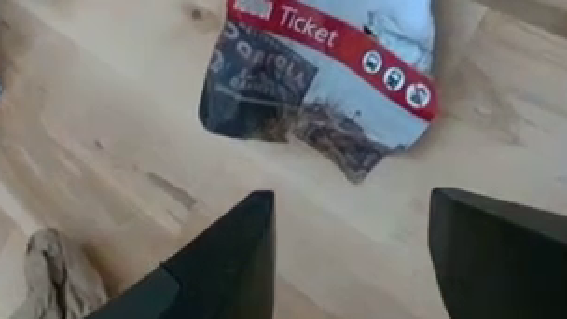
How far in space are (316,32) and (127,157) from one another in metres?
0.11

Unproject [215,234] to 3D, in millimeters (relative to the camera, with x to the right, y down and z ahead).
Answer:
(-9, 10, 86)

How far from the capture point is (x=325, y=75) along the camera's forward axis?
0.21m

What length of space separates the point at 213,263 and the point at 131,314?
0.047 feet

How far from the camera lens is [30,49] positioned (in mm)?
303

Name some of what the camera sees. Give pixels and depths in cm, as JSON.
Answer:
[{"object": "torn ticket scrap", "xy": [321, 49], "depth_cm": 21.1}]

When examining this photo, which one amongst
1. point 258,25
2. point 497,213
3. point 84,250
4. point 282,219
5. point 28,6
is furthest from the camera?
point 28,6

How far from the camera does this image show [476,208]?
9.2 cm

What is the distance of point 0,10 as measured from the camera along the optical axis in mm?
317

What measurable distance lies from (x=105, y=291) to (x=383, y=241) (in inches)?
4.62

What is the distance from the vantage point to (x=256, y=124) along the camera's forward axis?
216mm

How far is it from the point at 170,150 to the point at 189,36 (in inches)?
1.97

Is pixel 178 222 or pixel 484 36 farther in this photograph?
pixel 178 222

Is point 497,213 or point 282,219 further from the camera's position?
point 282,219

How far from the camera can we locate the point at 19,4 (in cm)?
31.1

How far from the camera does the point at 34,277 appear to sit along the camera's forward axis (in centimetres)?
25.7

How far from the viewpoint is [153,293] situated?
0.07 metres

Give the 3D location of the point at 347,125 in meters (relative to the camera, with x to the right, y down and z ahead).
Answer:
(0.023, -0.012, 0.210)
